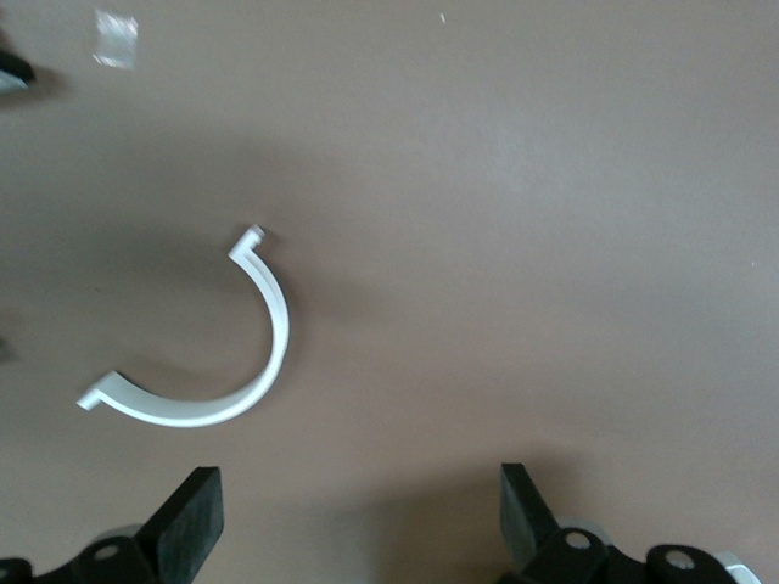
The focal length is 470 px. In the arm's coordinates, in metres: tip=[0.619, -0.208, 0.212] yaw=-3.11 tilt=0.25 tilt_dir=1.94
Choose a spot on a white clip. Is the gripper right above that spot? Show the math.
White clip: at (252, 392)
Spot straight below the gripper: (355, 287)
Error right in the picture ≈ -0.086 m
Error up in the picture ≈ -0.078 m
Picture right, in the arm's axes = (cos(yaw), sin(yaw)) = (cos(-3.11), sin(-3.11)) = (-1.000, -0.032)
Picture up, in the arm's axes = (-sin(yaw), cos(yaw)) = (0.032, -1.000)
Move = error right · picture right + error up · picture up = -0.086 · (-1.000, -0.032) + (-0.078) · (0.032, -1.000) = (0.084, 0.081) m
Target = tip + move = (0.619, -0.208) + (0.084, 0.081) = (0.703, -0.127) m
Length of the move = √(0.084² + 0.081²) = 0.117 m
Lined up (within 0.02 m)? 0.117 ≥ 0.02, so no
